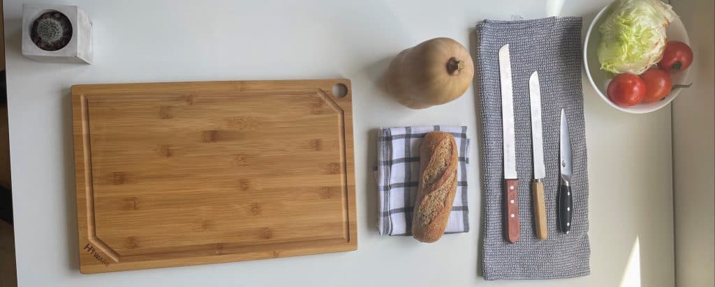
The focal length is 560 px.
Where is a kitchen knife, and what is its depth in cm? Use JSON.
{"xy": [509, 147], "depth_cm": 93.3}
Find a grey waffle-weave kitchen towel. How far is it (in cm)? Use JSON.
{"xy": [556, 94], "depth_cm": 94.6}
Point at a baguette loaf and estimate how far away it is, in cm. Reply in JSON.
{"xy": [435, 185], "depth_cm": 85.4}
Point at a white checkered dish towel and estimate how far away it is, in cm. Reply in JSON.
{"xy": [408, 177], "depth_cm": 90.7}
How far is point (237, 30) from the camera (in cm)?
88.1
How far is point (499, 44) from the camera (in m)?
0.933
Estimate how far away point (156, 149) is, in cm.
85.5
